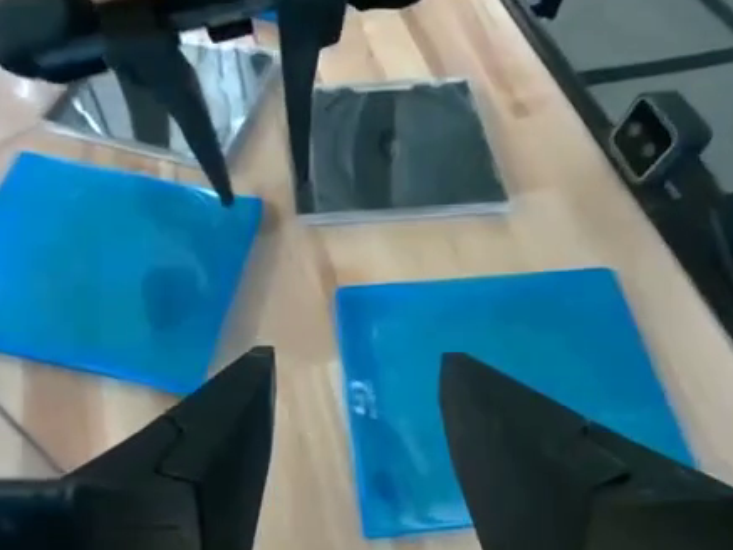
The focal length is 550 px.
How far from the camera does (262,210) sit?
35.3 centimetres

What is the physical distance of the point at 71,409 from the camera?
0.278 m

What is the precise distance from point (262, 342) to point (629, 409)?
20.6 cm

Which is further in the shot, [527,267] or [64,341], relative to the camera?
[527,267]

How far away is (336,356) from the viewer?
0.309 m

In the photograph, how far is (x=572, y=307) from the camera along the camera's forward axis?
33.6cm

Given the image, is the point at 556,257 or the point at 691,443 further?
the point at 556,257

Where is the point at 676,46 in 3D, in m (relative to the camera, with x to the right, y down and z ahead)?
(1.009, -0.748, 1.869)

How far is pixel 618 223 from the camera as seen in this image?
0.376m

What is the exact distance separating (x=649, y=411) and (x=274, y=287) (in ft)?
0.727

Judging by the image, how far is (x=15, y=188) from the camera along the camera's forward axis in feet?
1.122

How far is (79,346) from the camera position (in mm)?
292

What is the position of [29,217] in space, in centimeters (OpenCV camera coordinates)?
(-21.7, -3.7, 33.2)

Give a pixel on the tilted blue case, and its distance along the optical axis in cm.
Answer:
(98, 287), 31.2 cm

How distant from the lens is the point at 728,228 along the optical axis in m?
0.355

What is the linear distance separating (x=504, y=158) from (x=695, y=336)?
0.166 metres

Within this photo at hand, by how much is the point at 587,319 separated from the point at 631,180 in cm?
11.6

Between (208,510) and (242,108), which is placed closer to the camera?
(208,510)
